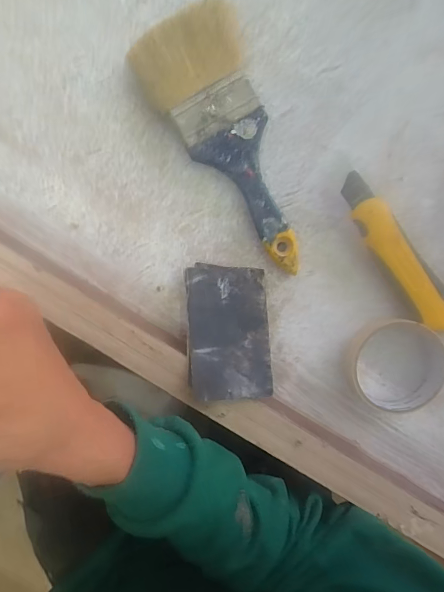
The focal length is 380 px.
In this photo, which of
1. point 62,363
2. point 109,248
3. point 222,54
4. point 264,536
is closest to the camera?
point 62,363

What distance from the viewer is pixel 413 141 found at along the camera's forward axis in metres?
0.338

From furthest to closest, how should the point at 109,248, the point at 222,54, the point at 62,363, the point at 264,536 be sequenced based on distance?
the point at 109,248, the point at 222,54, the point at 264,536, the point at 62,363

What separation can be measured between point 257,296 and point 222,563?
20.9cm

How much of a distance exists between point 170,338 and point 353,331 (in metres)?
0.173

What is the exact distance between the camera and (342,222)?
34.2 cm

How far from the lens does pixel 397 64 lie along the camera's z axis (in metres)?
0.334

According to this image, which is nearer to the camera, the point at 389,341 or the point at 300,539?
the point at 300,539

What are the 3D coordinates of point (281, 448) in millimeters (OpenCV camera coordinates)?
(52, 132, 317)

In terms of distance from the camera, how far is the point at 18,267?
318 millimetres

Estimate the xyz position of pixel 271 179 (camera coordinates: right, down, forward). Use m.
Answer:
(0.045, -0.102, 0.344)

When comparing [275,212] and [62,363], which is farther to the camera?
[275,212]

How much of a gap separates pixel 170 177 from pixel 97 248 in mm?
93

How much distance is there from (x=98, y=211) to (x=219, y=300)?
0.447 feet

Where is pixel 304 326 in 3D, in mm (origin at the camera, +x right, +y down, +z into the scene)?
(78, 30, 354)

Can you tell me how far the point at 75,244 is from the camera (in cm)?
35.5

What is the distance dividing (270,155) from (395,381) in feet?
0.784

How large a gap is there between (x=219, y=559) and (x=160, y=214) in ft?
0.921

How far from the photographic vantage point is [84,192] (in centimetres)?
35.2

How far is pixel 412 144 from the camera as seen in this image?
1.108 ft

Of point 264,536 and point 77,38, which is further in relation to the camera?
point 77,38

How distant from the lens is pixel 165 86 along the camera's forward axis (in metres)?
0.323

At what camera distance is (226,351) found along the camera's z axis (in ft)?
1.053
